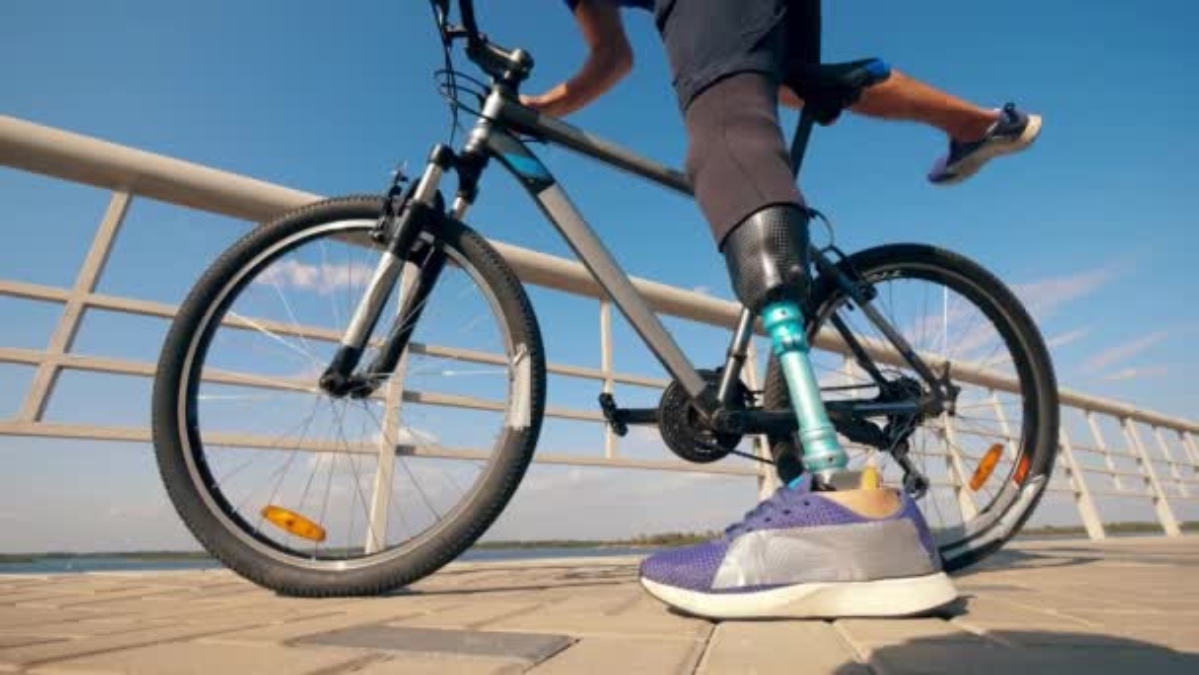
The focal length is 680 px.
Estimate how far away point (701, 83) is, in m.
0.878
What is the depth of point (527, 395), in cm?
103.3
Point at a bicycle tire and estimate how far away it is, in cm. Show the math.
Location: (184, 425)
Endpoints: (152, 425), (543, 405)
Apparent size = √((543 - 152)² + (425 - 405)²) = 392 px
True size ≈ 58.5 cm
Depth = focal length · true size / apparent size = 680 · 58.5 / 392 = 101.5 cm
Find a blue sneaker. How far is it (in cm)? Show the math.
Location: (807, 561)
Endpoints: (641, 577), (937, 553)
Apparent size = √((937 - 641)² + (577 - 553)²) = 297 px
True size ≈ 32.0 cm
Depth = focal length · true size / apparent size = 680 · 32.0 / 297 = 73.3 cm
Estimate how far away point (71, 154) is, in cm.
119.6
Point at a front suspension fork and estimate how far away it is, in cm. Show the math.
Location: (385, 285)
Endpoints: (344, 395), (448, 149)
Apparent size = √((448 - 344)² + (395 - 149)²) = 267 px
True size ≈ 42.7 cm
Depth = focal length · true size / apparent size = 680 · 42.7 / 267 = 108.7 cm
